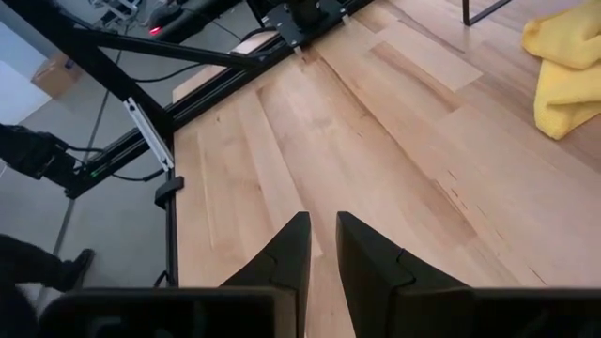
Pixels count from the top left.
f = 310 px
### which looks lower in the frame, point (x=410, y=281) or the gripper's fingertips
Point (x=410, y=281)

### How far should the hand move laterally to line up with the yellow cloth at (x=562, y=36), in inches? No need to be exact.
Right: 10 in

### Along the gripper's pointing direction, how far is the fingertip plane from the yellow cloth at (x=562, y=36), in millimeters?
248 mm

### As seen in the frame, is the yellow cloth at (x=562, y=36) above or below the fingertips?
Above

